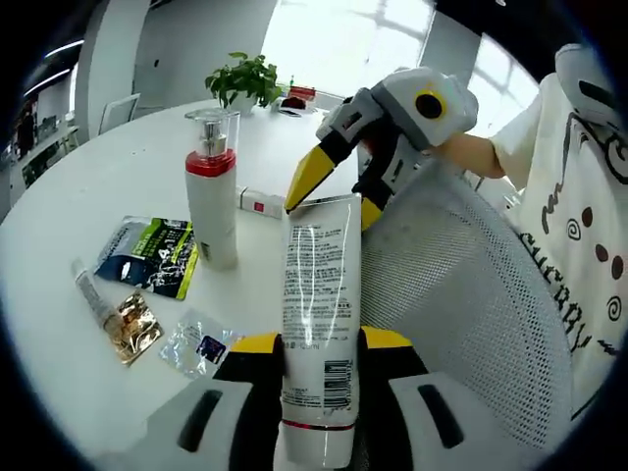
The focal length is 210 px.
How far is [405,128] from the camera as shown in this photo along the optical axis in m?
0.159

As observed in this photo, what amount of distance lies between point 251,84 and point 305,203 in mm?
914

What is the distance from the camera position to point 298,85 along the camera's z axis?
4.487ft

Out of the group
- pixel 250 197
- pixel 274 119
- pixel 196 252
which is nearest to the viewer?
pixel 196 252

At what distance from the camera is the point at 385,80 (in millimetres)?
132

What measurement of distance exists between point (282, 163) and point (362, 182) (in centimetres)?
35.3

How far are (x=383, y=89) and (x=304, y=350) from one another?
196 mm

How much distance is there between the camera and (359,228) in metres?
0.128

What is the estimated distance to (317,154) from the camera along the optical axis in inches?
5.55

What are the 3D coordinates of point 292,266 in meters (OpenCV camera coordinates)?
(-0.016, 0.019, 0.124)

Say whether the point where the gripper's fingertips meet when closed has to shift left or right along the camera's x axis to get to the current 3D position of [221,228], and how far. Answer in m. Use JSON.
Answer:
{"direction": "left", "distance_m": 0.089}

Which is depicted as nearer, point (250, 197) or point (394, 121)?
point (394, 121)

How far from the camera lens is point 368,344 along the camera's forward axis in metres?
0.081

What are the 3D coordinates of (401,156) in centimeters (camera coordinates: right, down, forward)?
(7.6, -7.2, 17.1)

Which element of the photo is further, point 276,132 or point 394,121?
point 276,132

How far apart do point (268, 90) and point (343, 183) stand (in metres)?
0.708

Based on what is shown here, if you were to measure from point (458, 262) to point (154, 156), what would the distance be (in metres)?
0.646

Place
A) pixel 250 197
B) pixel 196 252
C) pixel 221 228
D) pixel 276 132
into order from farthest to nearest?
pixel 276 132
pixel 250 197
pixel 196 252
pixel 221 228

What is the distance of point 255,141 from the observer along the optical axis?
0.559m

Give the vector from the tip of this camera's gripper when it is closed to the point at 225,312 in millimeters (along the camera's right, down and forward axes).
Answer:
(-91, 27, 57)

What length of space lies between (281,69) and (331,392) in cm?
265.3

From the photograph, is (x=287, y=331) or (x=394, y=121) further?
(x=394, y=121)

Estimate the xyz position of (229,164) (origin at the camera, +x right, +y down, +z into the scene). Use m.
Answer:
(-0.073, -0.057, 0.151)

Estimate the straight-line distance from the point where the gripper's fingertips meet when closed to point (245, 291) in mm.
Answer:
112

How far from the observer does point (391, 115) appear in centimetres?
15.6

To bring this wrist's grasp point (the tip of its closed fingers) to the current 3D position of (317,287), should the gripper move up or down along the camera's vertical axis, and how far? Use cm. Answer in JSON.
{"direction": "up", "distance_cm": 2.2}

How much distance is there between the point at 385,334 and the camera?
3.54 inches
